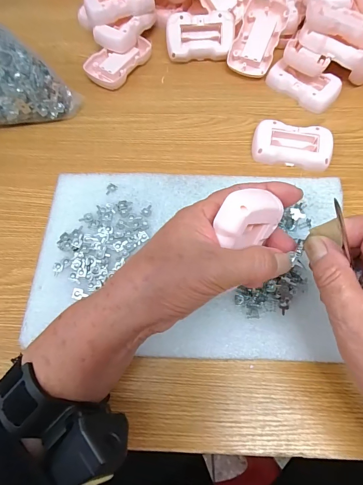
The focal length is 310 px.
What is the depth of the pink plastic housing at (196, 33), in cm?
40.5
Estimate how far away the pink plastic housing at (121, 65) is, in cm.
41.2
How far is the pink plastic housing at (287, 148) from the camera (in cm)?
35.7
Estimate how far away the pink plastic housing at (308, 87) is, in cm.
38.9
